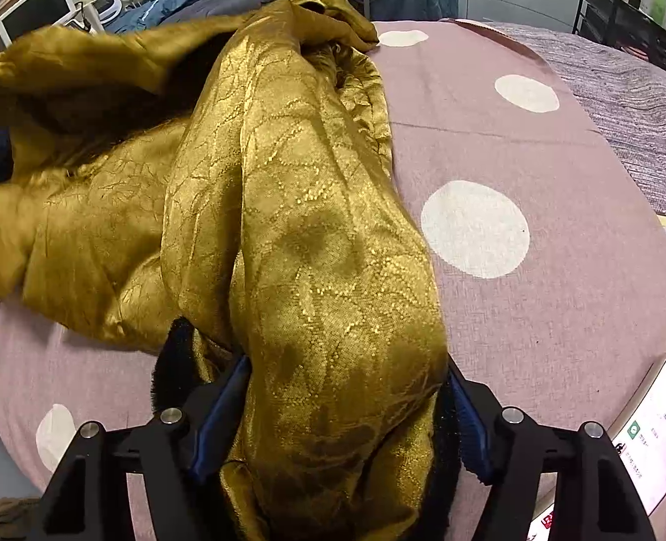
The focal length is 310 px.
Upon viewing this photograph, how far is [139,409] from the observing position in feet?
0.53

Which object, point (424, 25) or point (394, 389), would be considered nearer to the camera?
point (394, 389)

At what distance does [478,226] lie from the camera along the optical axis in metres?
0.16

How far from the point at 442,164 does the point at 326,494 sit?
0.20m

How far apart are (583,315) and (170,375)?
204 mm

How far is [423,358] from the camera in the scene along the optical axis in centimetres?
7.7

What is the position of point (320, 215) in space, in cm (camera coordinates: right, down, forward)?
(-0.3, -1.5, 8.4)

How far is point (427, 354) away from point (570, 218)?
15.6 centimetres

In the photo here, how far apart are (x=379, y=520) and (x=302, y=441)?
46 mm

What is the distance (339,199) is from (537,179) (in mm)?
166

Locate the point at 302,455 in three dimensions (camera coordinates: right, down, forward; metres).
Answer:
(-0.009, 0.051, 0.074)

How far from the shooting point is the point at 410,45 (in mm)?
286

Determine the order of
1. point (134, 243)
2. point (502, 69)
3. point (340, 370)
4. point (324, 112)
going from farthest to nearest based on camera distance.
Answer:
point (502, 69)
point (134, 243)
point (324, 112)
point (340, 370)

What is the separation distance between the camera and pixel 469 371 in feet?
0.42

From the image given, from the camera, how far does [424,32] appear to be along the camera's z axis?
30.4cm

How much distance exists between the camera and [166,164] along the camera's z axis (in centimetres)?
19.0

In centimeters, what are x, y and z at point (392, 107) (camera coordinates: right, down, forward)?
(5.0, -14.0, 23.4)

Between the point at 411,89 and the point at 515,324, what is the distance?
0.22 metres

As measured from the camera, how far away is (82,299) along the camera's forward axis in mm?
160

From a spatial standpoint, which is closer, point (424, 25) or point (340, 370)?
point (340, 370)

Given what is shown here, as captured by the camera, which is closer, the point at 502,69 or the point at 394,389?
the point at 394,389

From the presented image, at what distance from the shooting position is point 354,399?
0.236ft

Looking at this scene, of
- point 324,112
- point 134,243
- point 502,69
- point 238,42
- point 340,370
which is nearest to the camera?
point 340,370
